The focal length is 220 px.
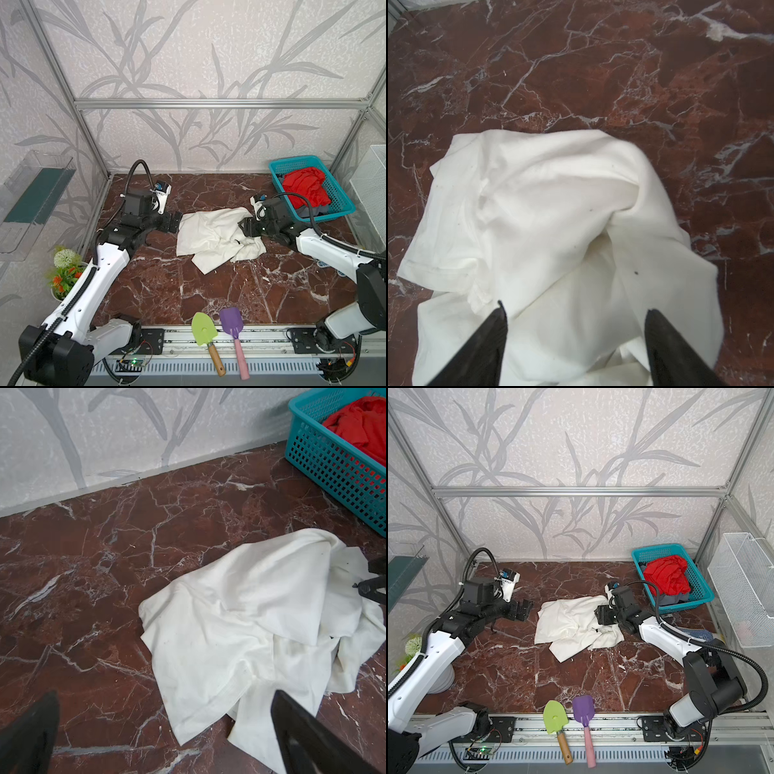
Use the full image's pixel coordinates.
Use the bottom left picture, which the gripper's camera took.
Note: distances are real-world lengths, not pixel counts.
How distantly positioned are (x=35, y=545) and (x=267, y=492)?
1.615 ft

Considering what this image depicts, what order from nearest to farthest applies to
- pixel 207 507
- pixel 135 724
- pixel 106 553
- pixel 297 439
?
pixel 135 724 < pixel 106 553 < pixel 207 507 < pixel 297 439

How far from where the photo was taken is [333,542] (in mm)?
327

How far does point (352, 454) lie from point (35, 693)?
0.63 m

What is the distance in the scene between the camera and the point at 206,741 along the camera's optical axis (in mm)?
290

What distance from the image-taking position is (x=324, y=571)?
31.5cm

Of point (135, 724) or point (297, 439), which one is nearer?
point (135, 724)

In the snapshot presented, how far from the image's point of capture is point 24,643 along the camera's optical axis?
0.30 metres

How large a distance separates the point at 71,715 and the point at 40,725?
25.7 cm

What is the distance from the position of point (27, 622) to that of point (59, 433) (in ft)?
1.06

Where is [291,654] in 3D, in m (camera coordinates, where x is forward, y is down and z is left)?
(0.332, 0.099, -0.138)

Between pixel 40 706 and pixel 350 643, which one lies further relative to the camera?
pixel 350 643

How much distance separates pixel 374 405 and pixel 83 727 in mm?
803

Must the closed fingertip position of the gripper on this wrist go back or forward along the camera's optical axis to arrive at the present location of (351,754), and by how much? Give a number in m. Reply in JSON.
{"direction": "back", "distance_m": 0.026}

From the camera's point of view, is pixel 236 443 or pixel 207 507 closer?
pixel 207 507

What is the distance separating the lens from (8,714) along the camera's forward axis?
0.861 ft

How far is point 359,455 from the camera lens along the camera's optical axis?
0.42 m

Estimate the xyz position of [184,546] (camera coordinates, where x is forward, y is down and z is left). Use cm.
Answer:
(41.5, -6.1, 1.9)

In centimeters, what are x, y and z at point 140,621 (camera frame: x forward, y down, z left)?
(34.7, 6.2, 8.7)

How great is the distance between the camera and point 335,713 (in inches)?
13.05

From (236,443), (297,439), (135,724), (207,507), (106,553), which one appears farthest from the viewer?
(236,443)

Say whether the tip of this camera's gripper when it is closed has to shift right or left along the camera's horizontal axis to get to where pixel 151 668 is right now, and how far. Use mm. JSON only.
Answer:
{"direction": "left", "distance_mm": 51}

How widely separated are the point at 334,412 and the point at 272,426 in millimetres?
145

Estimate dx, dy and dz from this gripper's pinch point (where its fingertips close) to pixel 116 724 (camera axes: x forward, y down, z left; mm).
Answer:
(187, 130, 90)

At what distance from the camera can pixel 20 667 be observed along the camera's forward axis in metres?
0.29

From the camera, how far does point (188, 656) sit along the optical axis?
0.33 m

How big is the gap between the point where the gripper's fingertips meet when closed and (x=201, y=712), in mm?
243
